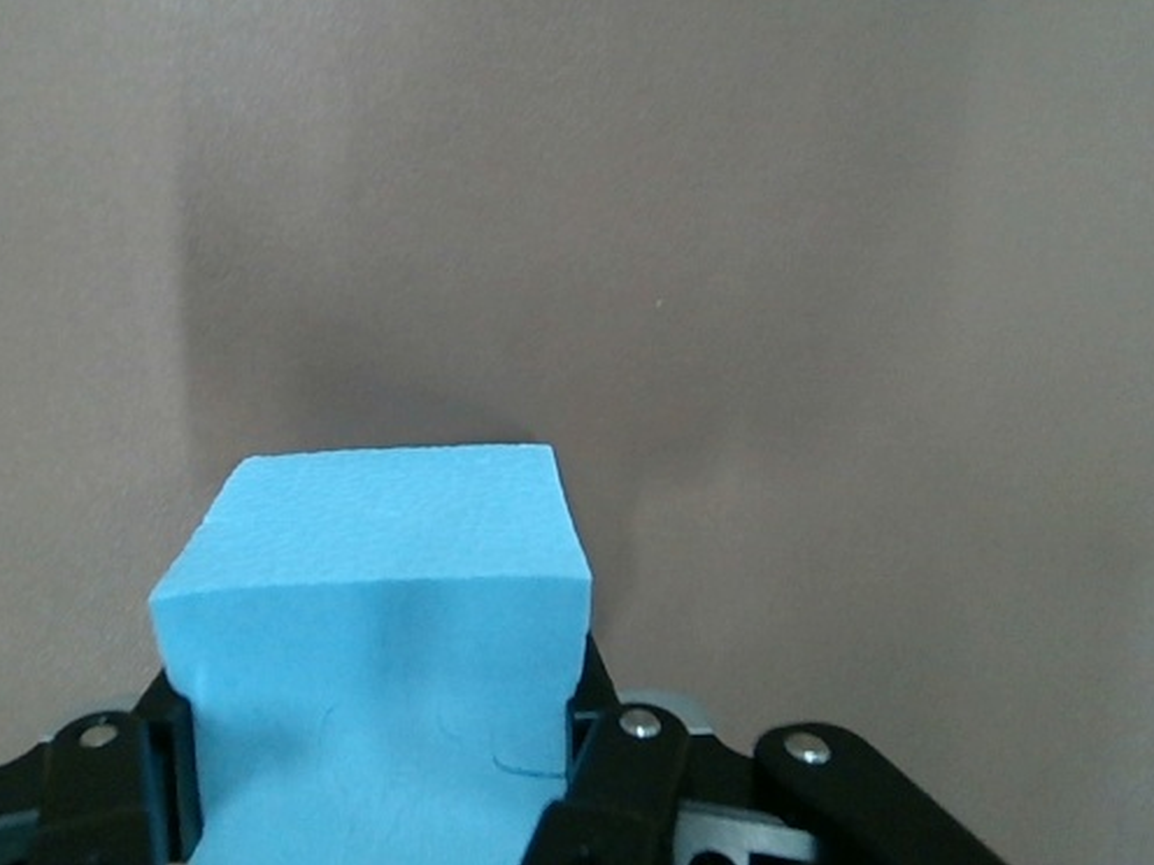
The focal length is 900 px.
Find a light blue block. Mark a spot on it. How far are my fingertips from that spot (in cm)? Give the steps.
Where the fingertips would meet: at (393, 640), depth ≈ 16.4 cm
Light blue block: at (371, 612), depth ≈ 12.2 cm
Ahead = object depth - fingertip depth = 12.2 - 16.4 = -4.2 cm
Right of the fingertips ≈ 0.0 cm
Down from the fingertips ≈ -1.9 cm
Distance = √(ahead² + right² + down²) = √((-4.2)² + 0.0² + (-1.9)²) = 4.6 cm
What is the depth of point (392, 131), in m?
0.169
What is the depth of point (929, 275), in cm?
17.5
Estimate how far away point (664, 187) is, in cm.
17.2
